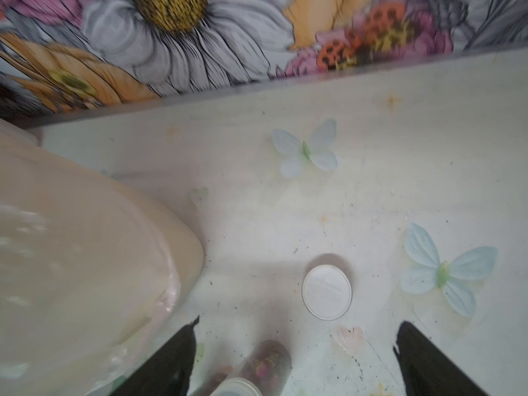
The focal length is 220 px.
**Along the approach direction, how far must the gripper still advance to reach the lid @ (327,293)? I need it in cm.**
14.9

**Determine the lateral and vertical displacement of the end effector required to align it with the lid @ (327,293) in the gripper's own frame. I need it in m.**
right by 0.042, down by 0.135

